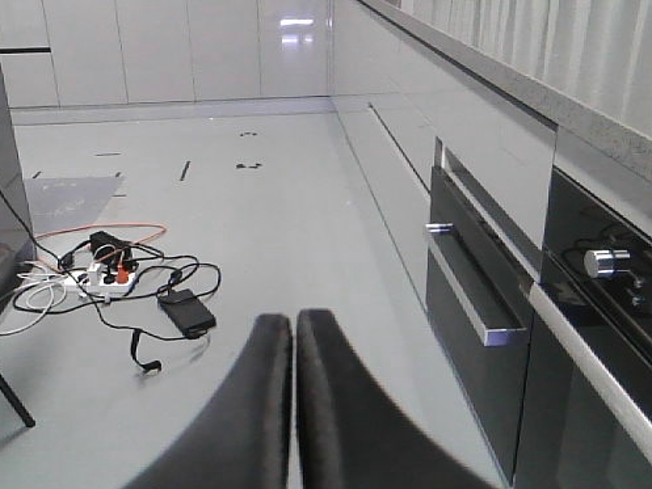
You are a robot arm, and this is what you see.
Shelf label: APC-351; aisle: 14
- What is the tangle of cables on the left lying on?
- The tangle of cables is lying on the grey floor.
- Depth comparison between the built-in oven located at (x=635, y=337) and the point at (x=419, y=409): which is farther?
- the point at (x=419, y=409)
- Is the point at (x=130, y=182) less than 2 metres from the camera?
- no
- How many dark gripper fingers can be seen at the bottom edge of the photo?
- Two dark gripper fingers can be seen at the bottom edge.
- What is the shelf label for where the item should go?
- APC-351
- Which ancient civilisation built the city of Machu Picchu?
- The Inca
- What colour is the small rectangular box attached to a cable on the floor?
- Black
